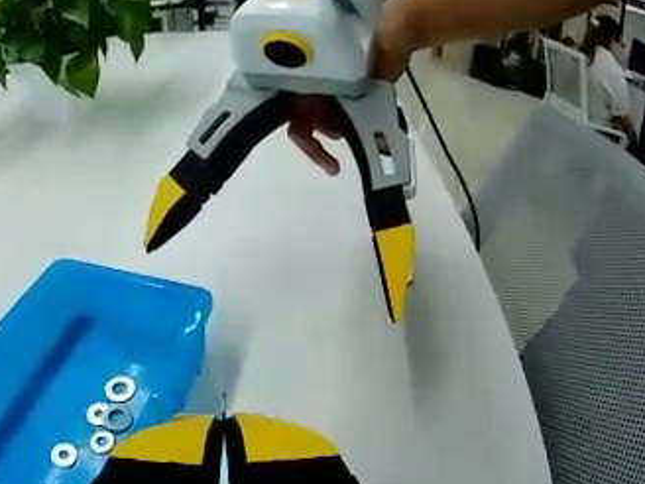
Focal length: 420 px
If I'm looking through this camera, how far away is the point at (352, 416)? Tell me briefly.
249 mm from the camera.

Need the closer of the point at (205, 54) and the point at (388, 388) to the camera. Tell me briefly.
Looks like the point at (388, 388).

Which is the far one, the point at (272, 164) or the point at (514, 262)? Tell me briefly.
The point at (272, 164) is the farther one.

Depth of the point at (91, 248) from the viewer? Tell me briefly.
The depth is 348 mm.

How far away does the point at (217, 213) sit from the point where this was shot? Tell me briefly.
Roughly 421 mm.

